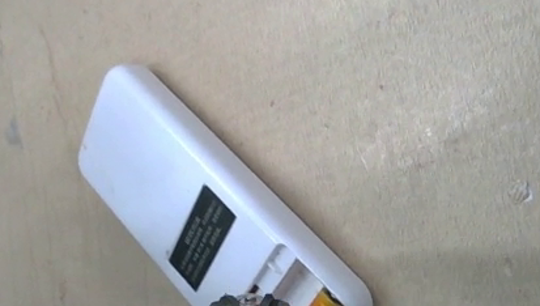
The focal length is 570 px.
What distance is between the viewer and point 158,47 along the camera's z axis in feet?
0.741

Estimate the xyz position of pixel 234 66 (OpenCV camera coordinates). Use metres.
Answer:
(-0.013, -0.030, 0.203)

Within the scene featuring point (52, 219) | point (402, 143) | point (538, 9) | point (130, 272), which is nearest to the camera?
point (538, 9)

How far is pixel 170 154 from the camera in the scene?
20.0 cm

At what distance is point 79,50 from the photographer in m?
0.258

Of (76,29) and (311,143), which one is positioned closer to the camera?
(311,143)

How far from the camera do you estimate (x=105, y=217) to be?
0.846 ft

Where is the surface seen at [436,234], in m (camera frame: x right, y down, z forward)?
(0.047, 0.024, 0.162)

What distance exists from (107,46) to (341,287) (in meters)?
0.146

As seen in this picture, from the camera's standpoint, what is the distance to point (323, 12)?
0.180 meters

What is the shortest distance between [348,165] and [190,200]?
0.185ft

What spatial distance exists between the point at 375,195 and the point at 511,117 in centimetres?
4.5

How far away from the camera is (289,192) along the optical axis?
0.632 feet

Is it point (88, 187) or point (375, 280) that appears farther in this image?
point (88, 187)

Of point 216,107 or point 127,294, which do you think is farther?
point 127,294

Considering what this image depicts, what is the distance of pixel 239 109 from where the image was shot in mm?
203

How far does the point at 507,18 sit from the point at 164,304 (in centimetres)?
17.0

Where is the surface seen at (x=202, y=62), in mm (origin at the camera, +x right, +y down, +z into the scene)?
(-25, -33, 213)

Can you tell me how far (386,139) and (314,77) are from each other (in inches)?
1.24

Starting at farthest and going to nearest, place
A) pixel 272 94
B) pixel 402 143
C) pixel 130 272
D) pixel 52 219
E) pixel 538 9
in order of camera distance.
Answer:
1. pixel 52 219
2. pixel 130 272
3. pixel 272 94
4. pixel 402 143
5. pixel 538 9

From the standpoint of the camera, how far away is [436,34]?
15.9cm

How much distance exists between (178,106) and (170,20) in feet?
0.116

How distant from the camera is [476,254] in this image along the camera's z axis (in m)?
0.155
